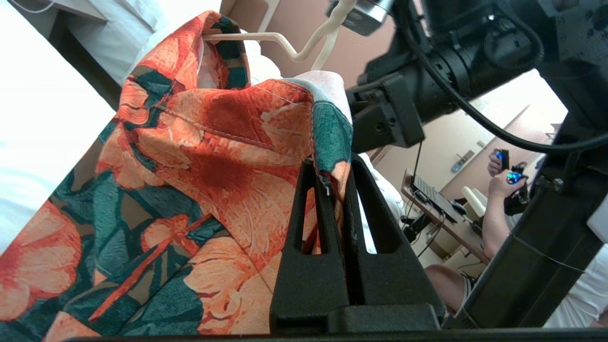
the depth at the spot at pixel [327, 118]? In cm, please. 12.4cm.
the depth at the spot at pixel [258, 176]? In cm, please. 17.7cm.
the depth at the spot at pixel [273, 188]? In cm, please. 17.0cm.
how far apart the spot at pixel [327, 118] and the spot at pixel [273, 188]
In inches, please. 2.4in.
